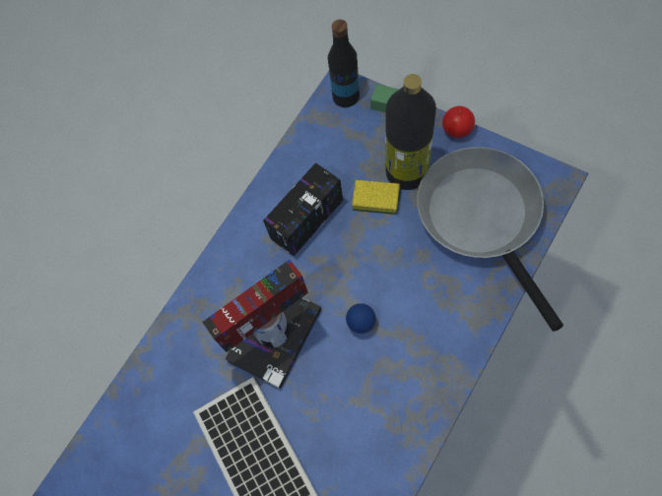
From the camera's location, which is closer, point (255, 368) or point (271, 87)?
point (255, 368)

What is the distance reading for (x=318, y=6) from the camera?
256.3 cm

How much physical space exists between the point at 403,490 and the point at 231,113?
1607 millimetres

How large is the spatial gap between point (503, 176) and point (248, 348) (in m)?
0.620

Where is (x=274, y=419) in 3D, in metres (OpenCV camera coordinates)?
(-0.104, 0.315, 1.225)

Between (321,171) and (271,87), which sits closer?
(321,171)

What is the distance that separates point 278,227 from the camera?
4.206 ft

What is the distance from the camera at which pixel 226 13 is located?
2.588 m

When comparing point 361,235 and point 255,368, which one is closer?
point 255,368

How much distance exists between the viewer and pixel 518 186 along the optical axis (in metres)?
1.369

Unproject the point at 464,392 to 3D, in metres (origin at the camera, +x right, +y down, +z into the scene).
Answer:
(0.241, 0.262, 1.234)

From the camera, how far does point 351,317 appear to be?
1250 mm

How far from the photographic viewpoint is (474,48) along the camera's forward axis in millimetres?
2432

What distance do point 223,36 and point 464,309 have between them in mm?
1695

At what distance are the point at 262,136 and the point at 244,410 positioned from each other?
1.332m

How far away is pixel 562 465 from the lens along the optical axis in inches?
74.35

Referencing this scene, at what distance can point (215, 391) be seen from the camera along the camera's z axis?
126.7cm
